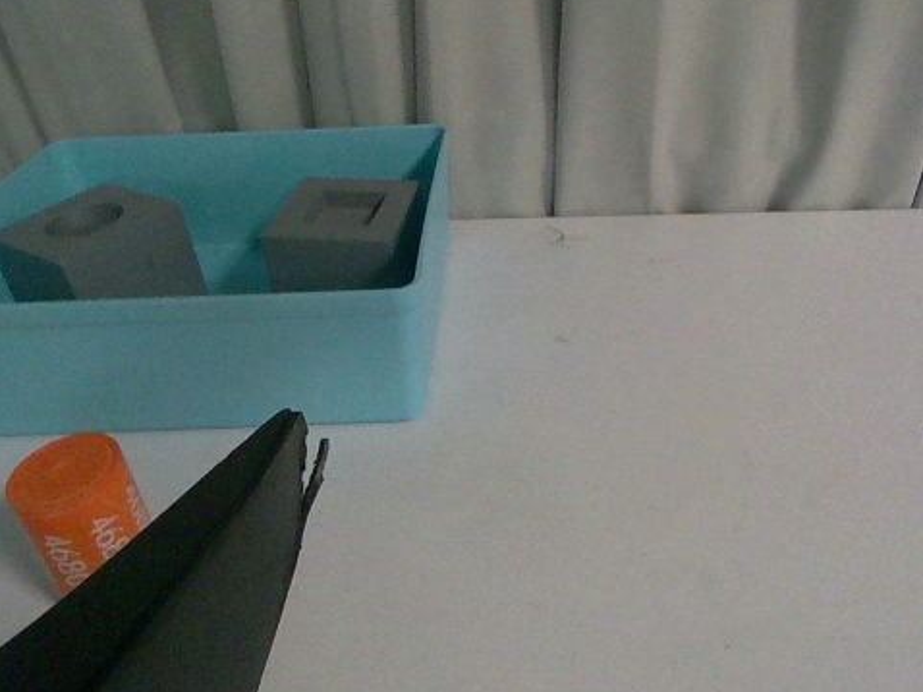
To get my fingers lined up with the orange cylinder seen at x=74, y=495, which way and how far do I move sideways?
Maybe 0.203 metres left.
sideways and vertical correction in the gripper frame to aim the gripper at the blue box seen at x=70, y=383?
The alignment correction needed for the blue box seen at x=70, y=383 in the gripper's own frame is 0.277 metres left and 0.227 metres down.
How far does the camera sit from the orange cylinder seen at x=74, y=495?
About 0.330 metres.
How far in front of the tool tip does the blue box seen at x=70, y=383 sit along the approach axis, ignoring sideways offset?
Estimated 0.271 metres.
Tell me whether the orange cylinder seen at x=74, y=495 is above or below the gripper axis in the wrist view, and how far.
It's 0.190 metres down.
